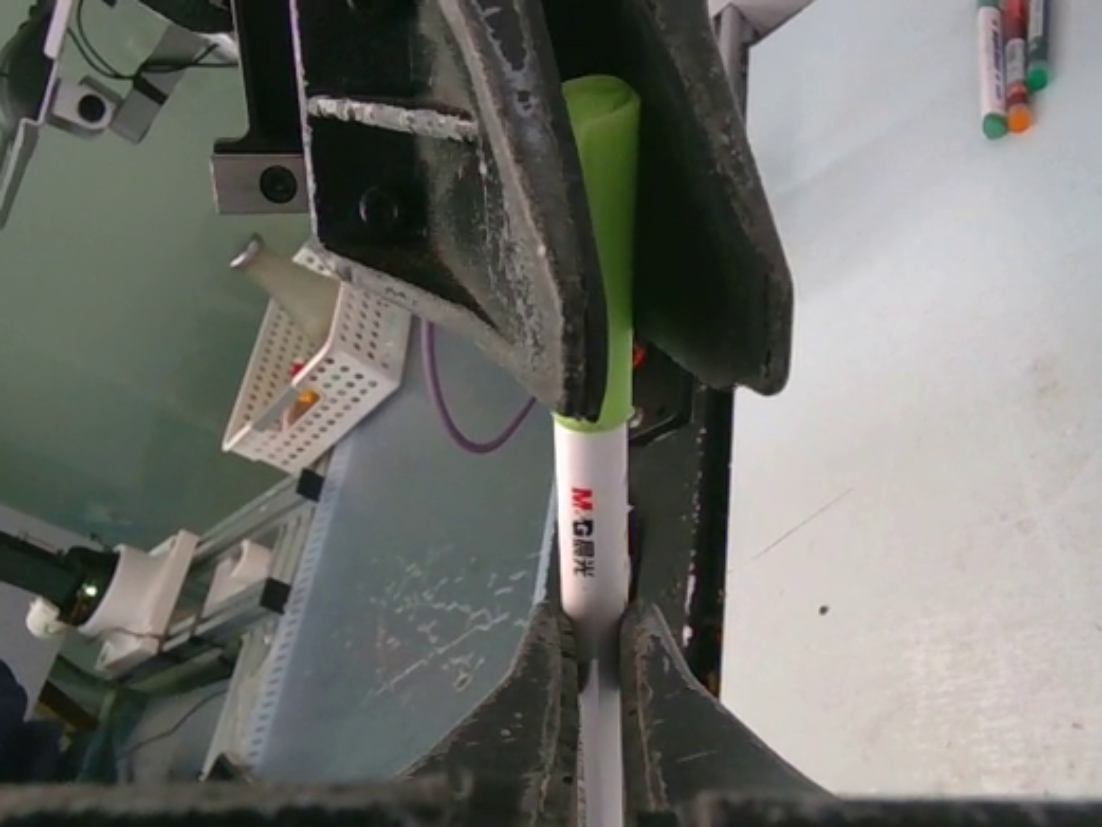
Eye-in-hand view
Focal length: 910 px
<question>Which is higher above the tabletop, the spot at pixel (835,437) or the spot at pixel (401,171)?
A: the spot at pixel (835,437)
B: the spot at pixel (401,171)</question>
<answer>B</answer>
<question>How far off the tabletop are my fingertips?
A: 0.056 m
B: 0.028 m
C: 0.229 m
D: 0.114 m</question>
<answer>C</answer>
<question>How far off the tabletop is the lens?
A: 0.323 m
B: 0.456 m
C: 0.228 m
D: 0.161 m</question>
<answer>A</answer>
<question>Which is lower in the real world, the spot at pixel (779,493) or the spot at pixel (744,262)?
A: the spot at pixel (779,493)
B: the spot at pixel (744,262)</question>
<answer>A</answer>
